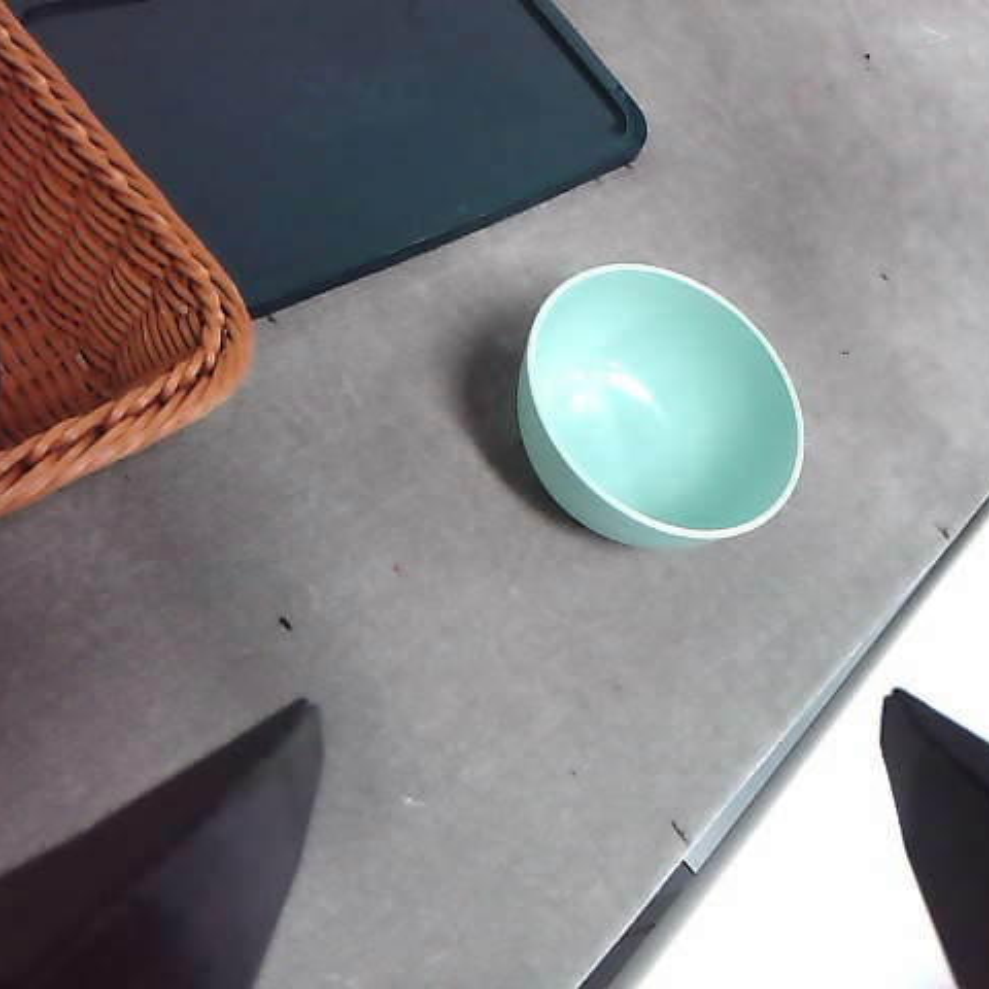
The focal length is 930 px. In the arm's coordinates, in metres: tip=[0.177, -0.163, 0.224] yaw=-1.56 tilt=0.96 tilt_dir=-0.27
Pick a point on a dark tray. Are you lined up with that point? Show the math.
Dark tray: pixel (330, 139)
Going straight down, the gripper lands at: (361, 923)
Offset right in the picture ≈ -0.058 m
Offset up in the picture ≈ 0.306 m
Picture right, in the arm's axes = (cos(yaw), sin(yaw)) = (cos(-1.56), sin(-1.56)) = (0.011, -1.000)
Picture up, in the arm's axes = (-sin(yaw), cos(yaw)) = (1.000, 0.011)
Move = offset right × picture right + offset up × picture up = -0.058 × (0.011, -1.000) + 0.306 × (1.000, 0.011) = (0.305, 0.061) m
Target = tip + move = (0.177, -0.163) + (0.305, 0.061) = (0.482, -0.102) m
Length of the move = √(0.305² + 0.061²) = 0.311 m
Lined up (within 0.02 m)? 0.311 ≥ 0.02, so no
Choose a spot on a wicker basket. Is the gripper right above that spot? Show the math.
Wicker basket: pixel (120, 328)
Going straight down, the gripper lands at: (361, 923)
Offset right in the picture ≈ -0.106 m
Offset up in the picture ≈ 0.167 m
Picture right, in the arm's axes = (cos(yaw), sin(yaw)) = (cos(-1.56), sin(-1.56)) = (0.011, -1.000)
Picture up, in the arm's axes = (-sin(yaw), cos(yaw)) = (1.000, 0.011)
Move = offset right × picture right + offset up × picture up = -0.106 × (0.011, -1.000) + 0.167 × (1.000, 0.011) = (0.166, 0.108) m
Target = tip + move = (0.177, -0.163) + (0.166, 0.108) = (0.343, -0.055) m
Length of the move = √(0.166² + 0.108²) = 0.198 m
Lined up (within 0.02 m)? 0.198 ≥ 0.02, so no
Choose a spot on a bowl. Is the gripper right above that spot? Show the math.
Bowl: pixel (656, 400)
Going straight down, the gripper lands at: (361, 923)
Offset right in the picture ≈ 0.100 m
Offset up in the picture ≈ 0.218 m
Picture right, in the arm's axes = (cos(yaw), sin(yaw)) = (cos(-1.56), sin(-1.56)) = (0.011, -1.000)
Picture up, in the arm's axes = (-sin(yaw), cos(yaw)) = (1.000, 0.011)
Move = offset right × picture right + offset up × picture up = 0.100 × (0.011, -1.000) + 0.218 × (1.000, 0.011) = (0.219, -0.098) m
Target = tip + move = (0.177, -0.163) + (0.219, -0.098) = (0.396, -0.261) m
Length of the move = √(0.219² + (-0.098)²) = 0.240 m
Lined up (within 0.02 m)? 0.240 ≥ 0.02, so no
